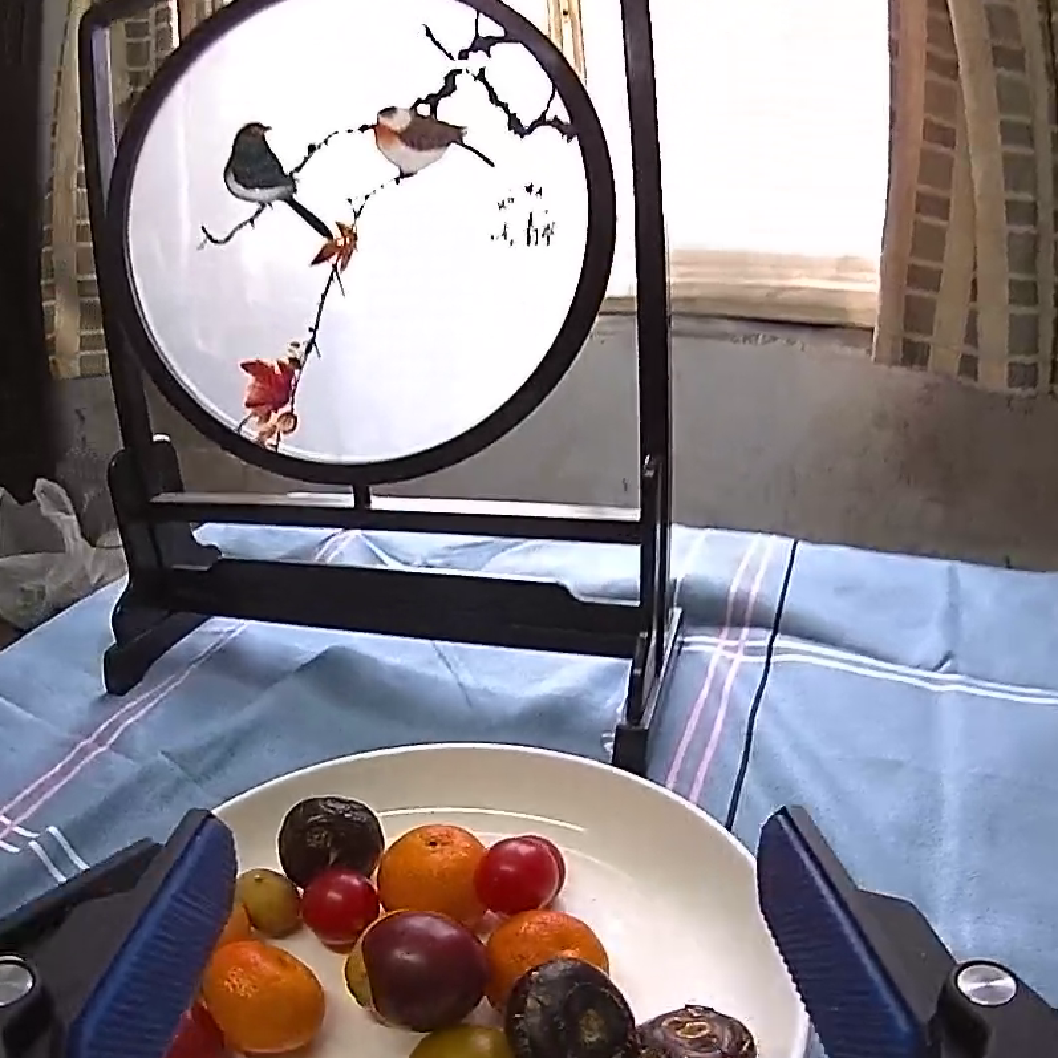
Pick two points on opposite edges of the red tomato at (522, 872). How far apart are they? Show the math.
Actual size ~ 3.3 cm
Endpoints: (474, 881), (564, 866)
Size in the image = sqrt((564 - 474)**2 + (881 - 866)**2) = 91 px
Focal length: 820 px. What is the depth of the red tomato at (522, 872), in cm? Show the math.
Depth = focal length * actual size / size in the image = 820 * 3.3 / 91 = 29.7 cm
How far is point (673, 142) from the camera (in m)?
0.969
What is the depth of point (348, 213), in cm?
39.4
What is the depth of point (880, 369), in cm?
94.1
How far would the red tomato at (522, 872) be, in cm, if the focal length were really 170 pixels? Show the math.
Depth = focal length * actual size / size in the image = 170 * 3.3 / 91 = 6.2 cm
